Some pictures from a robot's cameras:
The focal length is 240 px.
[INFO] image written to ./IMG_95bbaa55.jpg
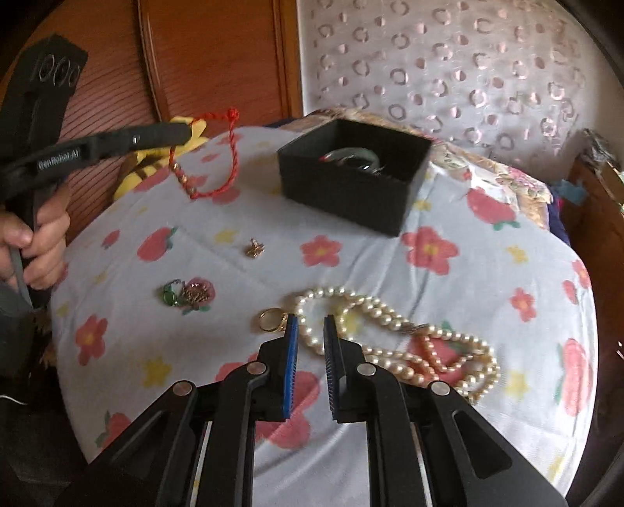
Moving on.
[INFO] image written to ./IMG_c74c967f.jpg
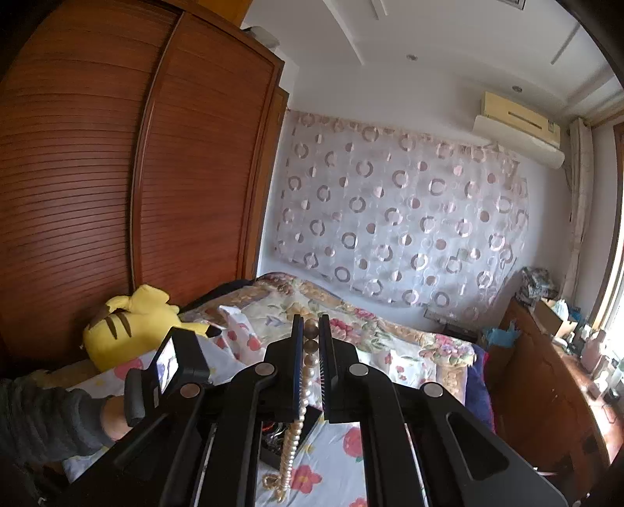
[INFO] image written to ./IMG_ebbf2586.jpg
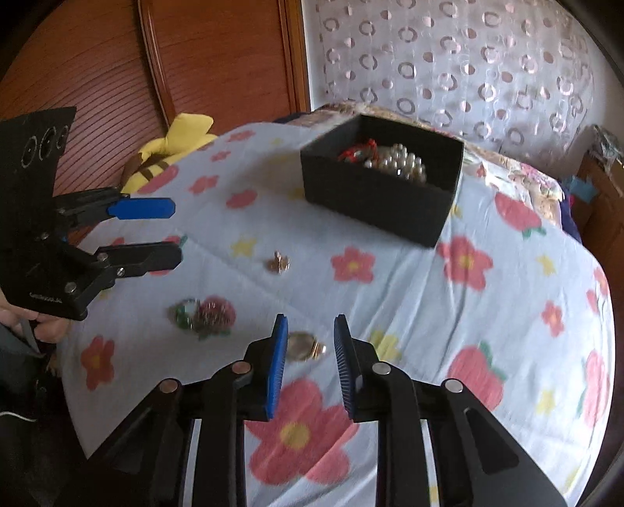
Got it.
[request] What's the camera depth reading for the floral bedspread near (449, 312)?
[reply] 146 mm
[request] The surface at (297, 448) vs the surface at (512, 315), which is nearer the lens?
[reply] the surface at (297, 448)
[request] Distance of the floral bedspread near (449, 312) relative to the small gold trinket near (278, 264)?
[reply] 131 mm
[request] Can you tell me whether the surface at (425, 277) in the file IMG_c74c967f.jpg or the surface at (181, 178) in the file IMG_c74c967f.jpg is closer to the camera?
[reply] the surface at (181, 178) in the file IMG_c74c967f.jpg
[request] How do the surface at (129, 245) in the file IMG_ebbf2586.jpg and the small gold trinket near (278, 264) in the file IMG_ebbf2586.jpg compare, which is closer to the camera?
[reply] the surface at (129, 245) in the file IMG_ebbf2586.jpg
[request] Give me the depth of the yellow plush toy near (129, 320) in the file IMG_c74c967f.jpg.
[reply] 627 mm
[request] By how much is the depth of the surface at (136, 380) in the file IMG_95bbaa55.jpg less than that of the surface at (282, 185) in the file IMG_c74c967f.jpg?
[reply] 2142 mm
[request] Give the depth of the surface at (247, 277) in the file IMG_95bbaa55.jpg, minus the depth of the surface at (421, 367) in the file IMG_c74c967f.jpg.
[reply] -797 mm
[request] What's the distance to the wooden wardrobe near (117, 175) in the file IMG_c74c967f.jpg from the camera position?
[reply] 623 mm
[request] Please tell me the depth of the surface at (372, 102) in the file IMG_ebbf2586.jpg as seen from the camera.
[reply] 1668 mm
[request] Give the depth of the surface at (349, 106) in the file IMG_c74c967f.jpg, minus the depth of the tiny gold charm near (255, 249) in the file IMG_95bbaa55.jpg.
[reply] 1653 mm
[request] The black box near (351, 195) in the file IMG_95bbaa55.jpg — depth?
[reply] 198 mm
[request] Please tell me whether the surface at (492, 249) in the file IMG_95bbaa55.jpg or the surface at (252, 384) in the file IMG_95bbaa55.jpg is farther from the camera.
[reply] the surface at (492, 249) in the file IMG_95bbaa55.jpg
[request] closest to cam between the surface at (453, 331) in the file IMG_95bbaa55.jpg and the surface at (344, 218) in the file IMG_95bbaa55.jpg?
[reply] the surface at (453, 331) in the file IMG_95bbaa55.jpg
